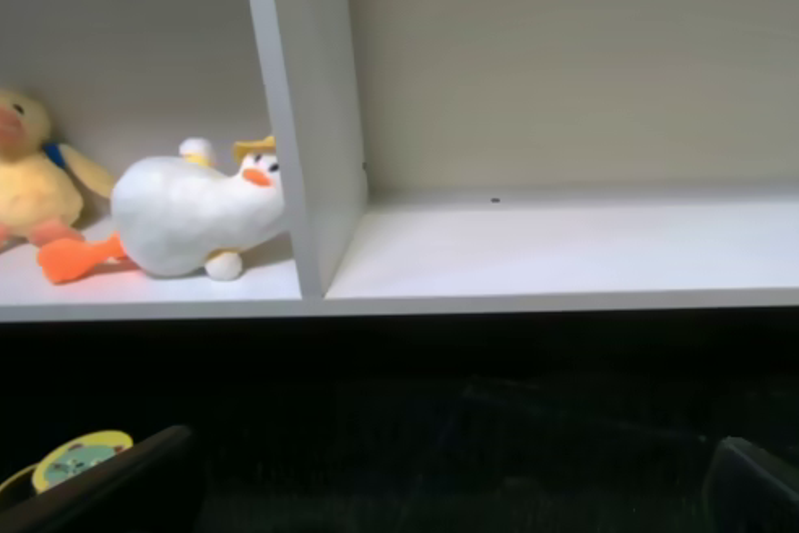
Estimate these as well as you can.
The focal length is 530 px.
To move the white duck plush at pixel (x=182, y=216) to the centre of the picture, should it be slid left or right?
Right.

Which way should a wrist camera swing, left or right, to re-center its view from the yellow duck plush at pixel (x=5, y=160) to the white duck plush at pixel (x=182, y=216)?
Right.

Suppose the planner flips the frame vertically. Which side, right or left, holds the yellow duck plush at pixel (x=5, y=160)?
Left.

